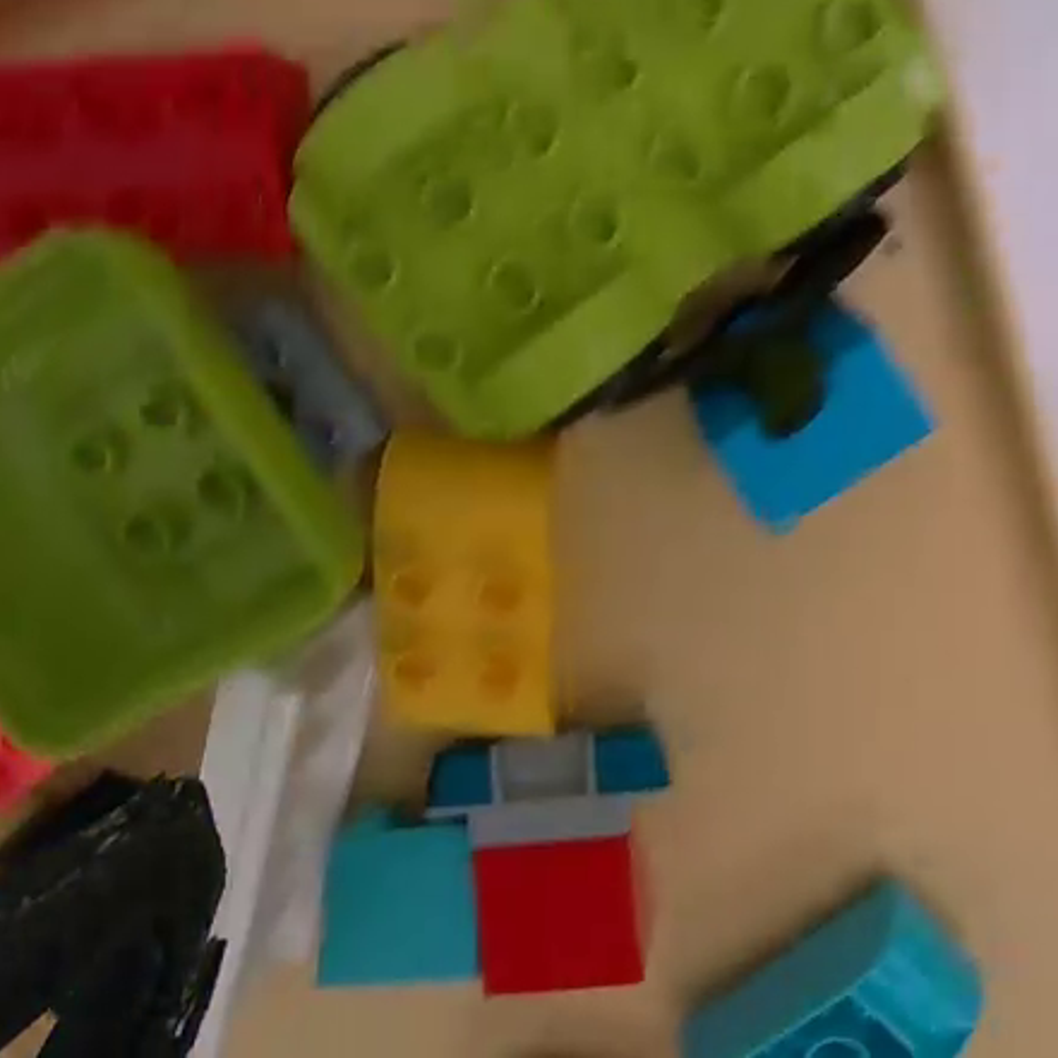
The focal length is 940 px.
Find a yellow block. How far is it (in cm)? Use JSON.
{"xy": [461, 507], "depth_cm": 16.7}
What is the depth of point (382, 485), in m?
0.17
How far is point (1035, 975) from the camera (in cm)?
22.0
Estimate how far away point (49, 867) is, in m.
0.07
